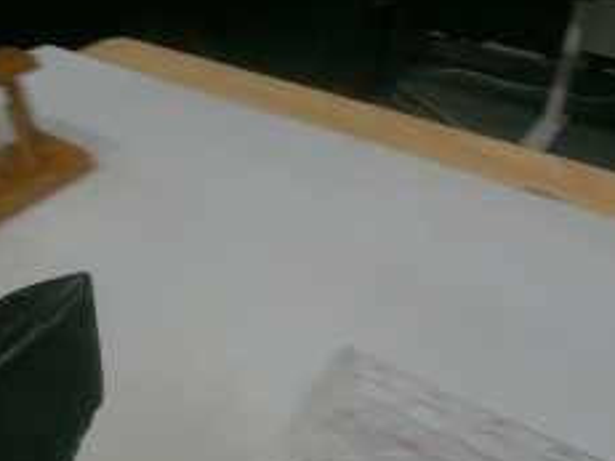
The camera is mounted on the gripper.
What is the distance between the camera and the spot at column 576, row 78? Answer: 190.9 cm.
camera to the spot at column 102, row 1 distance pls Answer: 144.1 cm.
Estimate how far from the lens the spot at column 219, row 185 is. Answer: 44.7 cm.
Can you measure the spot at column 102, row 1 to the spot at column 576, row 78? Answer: 145.9 cm.
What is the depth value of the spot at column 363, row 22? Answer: 167.2 cm.
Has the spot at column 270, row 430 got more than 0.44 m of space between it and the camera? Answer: No.
